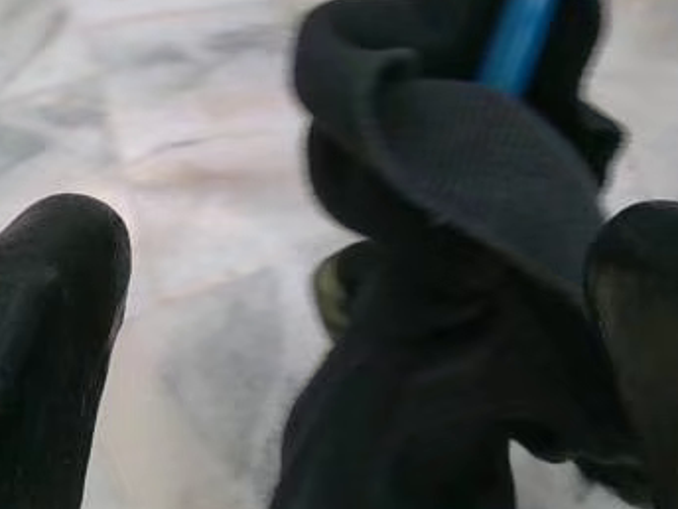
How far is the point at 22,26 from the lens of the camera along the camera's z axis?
1.034 meters

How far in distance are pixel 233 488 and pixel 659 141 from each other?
64.4 centimetres

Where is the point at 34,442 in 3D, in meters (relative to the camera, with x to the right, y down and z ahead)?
(-0.026, 0.016, 0.066)

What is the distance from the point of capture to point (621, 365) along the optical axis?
9.5 cm

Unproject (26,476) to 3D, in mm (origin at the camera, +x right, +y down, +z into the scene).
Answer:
(-26, 18, 64)

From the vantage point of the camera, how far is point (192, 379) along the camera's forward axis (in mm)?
856

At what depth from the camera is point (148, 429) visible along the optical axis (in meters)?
0.834

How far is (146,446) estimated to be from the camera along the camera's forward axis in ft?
2.718

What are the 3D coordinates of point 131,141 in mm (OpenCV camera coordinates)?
(-260, -140, 964)

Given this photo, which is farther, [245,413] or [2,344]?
[245,413]

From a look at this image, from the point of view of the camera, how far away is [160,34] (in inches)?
40.50

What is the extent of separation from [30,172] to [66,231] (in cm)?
93.6

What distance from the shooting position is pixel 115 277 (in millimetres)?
94

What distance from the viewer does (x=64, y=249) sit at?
0.260 ft

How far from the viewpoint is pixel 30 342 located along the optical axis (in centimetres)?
6.6

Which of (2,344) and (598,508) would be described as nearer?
(2,344)

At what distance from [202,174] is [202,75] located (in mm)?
145

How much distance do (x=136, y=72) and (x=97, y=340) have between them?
98.1 cm

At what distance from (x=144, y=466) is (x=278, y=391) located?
159 mm

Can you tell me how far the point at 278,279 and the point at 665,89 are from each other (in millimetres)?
542
